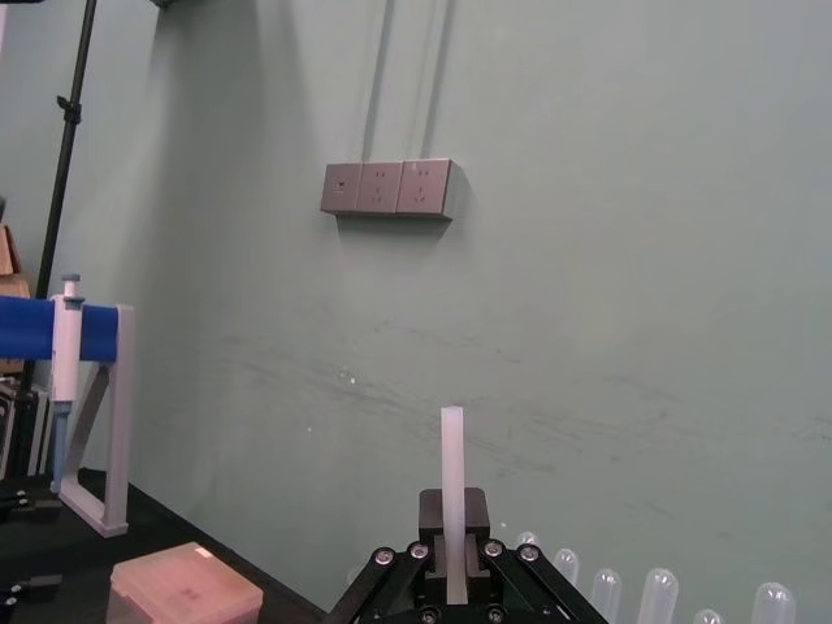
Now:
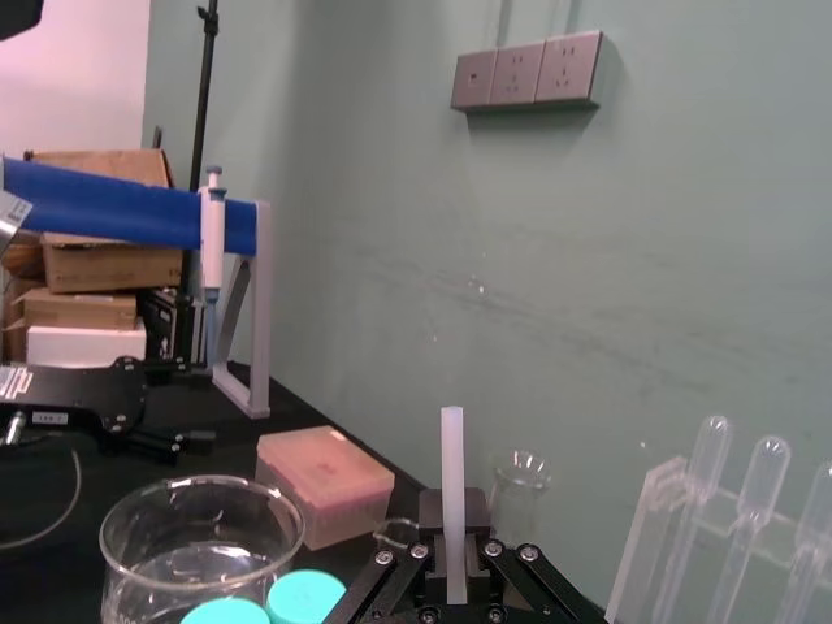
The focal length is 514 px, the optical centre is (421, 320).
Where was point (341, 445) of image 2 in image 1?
[206, 563]
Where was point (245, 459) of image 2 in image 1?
[94, 590]
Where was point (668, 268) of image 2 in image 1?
[515, 363]
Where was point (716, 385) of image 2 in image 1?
[560, 467]
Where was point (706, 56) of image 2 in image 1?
[533, 188]
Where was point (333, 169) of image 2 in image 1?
[203, 259]
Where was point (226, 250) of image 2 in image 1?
[82, 359]
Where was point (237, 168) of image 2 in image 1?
[94, 255]
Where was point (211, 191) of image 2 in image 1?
[66, 300]
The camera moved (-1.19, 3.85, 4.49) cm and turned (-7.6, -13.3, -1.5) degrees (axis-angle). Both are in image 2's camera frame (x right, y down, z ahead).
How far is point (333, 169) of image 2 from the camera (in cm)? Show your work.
Match in image 1: (203, 259)
Lens distortion: small
Without the rotation = (203, 259) rotated by (7.6, 13.3, 1.5) degrees = (332, 191)
Disparity in y = 191 - 169 = 22 px
Pixels from centre = 191 - 320 = -129 px
Depth = (focal length * move down - pixels from centre * move ahead) / disparity = (514 * 3.85 - (-129) * 4.49) / 22 = (1978.9 - (-579.21)) / 22 = 2558.11 / 22 = 116.3 cm
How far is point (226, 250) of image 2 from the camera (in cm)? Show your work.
Match in image 1: (82, 359)
Lens distortion: small
Without the rotation = (82, 359) rotated by (7.6, 13.3, 1.5) degrees = (233, 283)
Disparity in y = 283 - 250 = 33 px
Pixels from centre = 283 - 320 = -37 px
Depth = (focal length * move down - pixels from centre * move ahead) / disparity = (514 * 3.85 - (-37) * 4.49) / 33 = (1978.9 - (-166.13)) / 33 = 2145.03 / 33 = 65.0 cm
